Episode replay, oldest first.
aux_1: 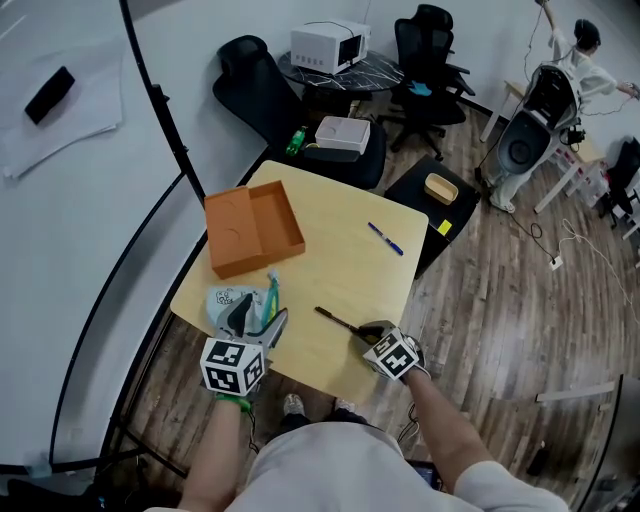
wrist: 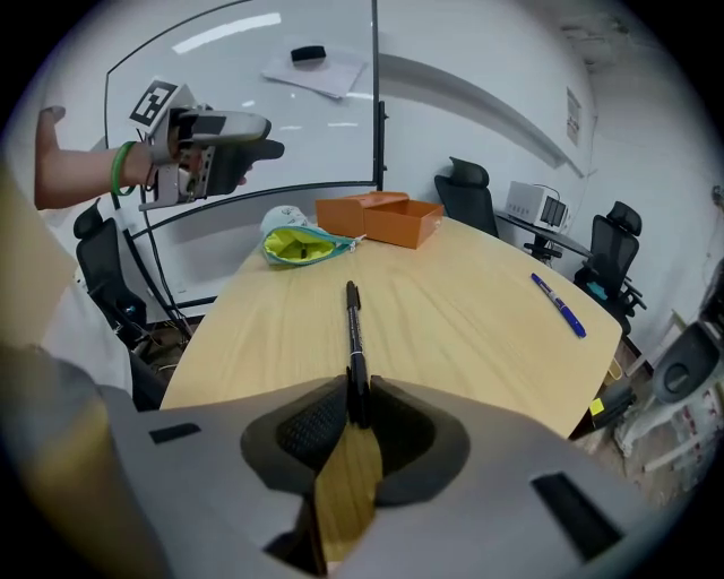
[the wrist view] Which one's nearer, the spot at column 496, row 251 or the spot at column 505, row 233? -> the spot at column 496, row 251
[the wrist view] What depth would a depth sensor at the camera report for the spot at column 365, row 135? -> 48.9 cm
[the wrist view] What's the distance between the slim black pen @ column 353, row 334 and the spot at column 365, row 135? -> 70.1 cm
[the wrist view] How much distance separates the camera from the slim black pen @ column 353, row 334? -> 13.9 cm
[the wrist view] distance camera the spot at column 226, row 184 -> 17.0 cm
